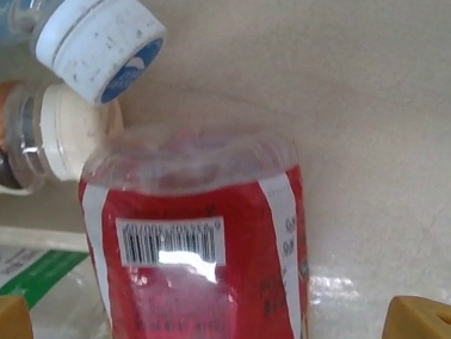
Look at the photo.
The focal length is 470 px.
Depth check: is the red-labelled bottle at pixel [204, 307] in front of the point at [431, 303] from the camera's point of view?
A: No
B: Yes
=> A
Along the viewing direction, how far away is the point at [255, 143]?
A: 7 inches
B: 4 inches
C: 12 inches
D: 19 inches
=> B
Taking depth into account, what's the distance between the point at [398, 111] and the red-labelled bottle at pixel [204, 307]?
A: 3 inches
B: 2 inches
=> A
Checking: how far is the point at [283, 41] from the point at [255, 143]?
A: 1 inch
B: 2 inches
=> B
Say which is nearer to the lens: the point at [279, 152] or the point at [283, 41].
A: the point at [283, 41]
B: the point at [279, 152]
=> B
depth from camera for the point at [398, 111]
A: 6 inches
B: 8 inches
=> A
